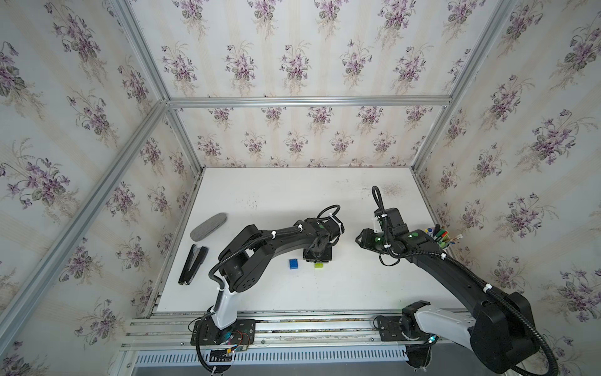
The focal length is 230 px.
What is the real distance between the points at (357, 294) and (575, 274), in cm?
56.7
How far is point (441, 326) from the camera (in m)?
0.562
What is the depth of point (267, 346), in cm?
71.8
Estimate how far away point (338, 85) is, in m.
0.945
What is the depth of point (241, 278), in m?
0.488
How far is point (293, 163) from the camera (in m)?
1.235
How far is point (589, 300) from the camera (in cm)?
54.3
